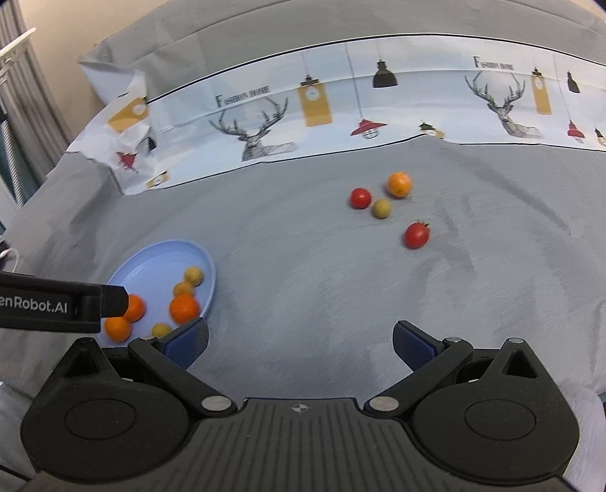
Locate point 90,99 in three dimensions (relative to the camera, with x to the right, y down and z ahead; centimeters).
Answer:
(-75.2, -53.2, 69.9)

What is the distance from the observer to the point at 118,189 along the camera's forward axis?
0.530m

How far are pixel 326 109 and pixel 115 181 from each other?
1.638 feet

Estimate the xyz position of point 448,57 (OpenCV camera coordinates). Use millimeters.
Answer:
(327, -428, 473)

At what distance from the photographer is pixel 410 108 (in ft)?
1.839

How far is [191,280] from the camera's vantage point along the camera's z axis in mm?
345

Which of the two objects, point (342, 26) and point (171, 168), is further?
point (171, 168)

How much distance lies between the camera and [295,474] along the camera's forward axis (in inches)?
1.43

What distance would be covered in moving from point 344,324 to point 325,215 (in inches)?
7.04

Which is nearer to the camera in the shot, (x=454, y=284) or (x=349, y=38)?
(x=454, y=284)

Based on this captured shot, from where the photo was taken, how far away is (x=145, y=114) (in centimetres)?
56.3

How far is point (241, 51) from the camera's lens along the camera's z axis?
0.513 metres

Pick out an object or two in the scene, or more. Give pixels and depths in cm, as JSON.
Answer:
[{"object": "red tomato", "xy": [360, 197], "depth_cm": 39.6}, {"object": "yellow-green fruit", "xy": [381, 208], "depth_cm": 37.7}, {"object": "blue plate", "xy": [159, 261], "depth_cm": 39.2}]

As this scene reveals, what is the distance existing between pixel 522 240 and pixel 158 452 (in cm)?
41.9

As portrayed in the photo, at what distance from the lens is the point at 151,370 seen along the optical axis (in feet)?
0.220

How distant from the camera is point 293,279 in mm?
340

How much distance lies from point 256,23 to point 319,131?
29.4 cm

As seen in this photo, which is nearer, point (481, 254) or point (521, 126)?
point (481, 254)
